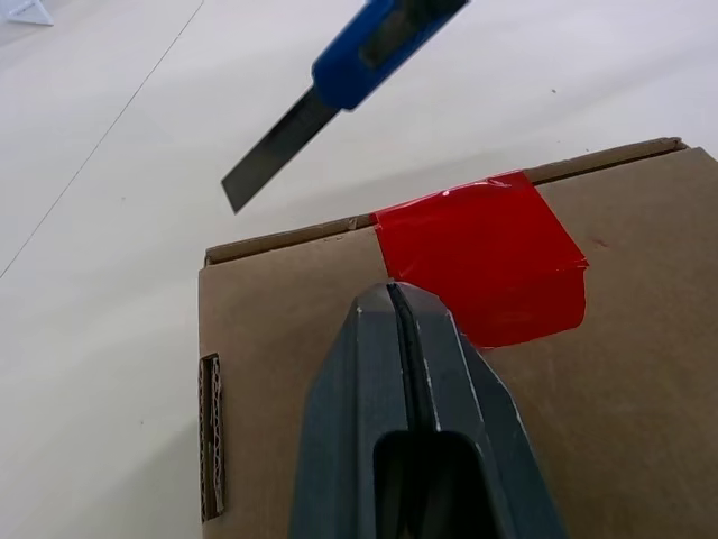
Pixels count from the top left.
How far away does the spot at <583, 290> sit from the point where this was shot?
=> The depth is 98 mm.
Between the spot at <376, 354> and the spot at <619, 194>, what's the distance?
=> About 87 mm apart.
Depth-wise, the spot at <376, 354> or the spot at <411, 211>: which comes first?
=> The spot at <376, 354> is the nearer one.
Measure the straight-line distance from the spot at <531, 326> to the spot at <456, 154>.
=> Roughly 128 mm in a straight line.
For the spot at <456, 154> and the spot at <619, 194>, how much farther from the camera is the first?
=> Something like 91 mm.
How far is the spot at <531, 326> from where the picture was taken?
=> Maybe 94 mm.
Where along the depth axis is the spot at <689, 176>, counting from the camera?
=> Its depth is about 115 mm.
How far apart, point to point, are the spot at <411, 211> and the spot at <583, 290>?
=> I'd say 46 mm.
